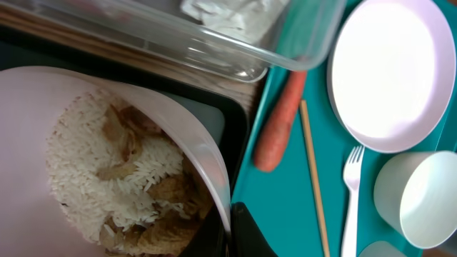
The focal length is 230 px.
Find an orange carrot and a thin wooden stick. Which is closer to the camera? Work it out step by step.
Orange carrot: at (273, 140), depth ≈ 23.5 cm
Thin wooden stick: at (303, 109), depth ≈ 26.2 cm
Compare the depths: 23.5 < 26.2
Closer: orange carrot
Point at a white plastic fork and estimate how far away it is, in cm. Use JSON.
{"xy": [353, 166], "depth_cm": 29.0}
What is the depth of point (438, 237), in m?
0.29
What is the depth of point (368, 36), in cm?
26.3
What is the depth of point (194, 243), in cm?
6.0
